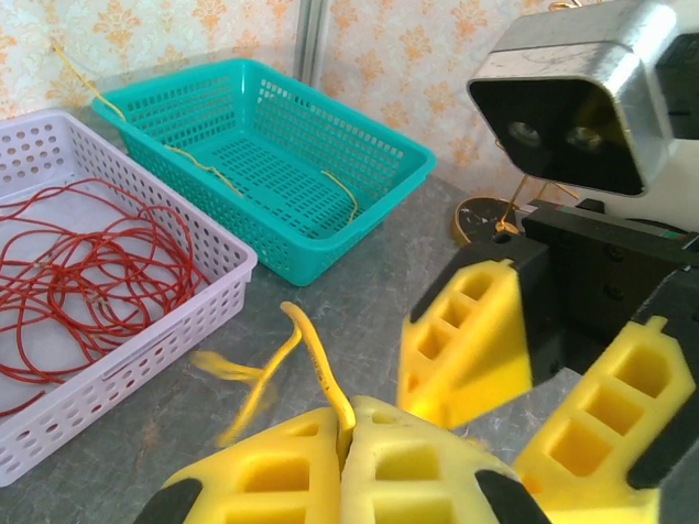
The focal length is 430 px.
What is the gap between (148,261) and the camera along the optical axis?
17.97 inches

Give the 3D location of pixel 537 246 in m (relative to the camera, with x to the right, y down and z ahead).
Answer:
(0.064, -0.005, 0.148)

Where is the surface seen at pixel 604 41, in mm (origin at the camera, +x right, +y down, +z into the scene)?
(53, -46, 90)

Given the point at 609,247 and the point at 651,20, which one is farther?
the point at 609,247

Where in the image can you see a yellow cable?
(323,362)

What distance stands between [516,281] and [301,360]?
0.317 metres

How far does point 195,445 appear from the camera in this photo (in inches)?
13.87

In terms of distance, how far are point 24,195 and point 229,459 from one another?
0.575 meters

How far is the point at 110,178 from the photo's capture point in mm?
499

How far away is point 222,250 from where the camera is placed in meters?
0.424

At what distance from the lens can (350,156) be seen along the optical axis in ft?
2.013

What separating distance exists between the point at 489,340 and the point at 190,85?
581mm

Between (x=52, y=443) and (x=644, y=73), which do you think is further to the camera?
(x=52, y=443)

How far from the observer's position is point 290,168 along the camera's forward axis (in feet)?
2.112

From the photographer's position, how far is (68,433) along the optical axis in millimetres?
324

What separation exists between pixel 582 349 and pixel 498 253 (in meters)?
0.052

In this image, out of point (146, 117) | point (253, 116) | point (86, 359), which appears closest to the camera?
point (86, 359)

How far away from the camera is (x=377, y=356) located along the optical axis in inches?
17.68
